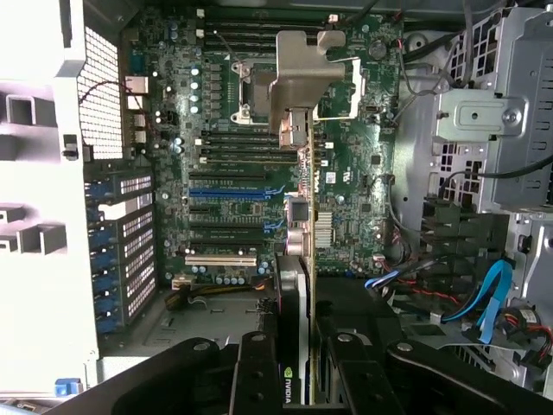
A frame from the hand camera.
- Depth-wise, the silver bracket at pixel (471, 116) or the motherboard: which comes first? Answer in a sentence.
- Pretty sure it's the silver bracket.
- The silver bracket at pixel (471, 116): how wide? Tell me briefly.
- roughly 0.048 m
- Quick question, how long is the silver bracket at pixel (471, 116)? Answer in a sentence.
- It measures roughly 0.088 m.
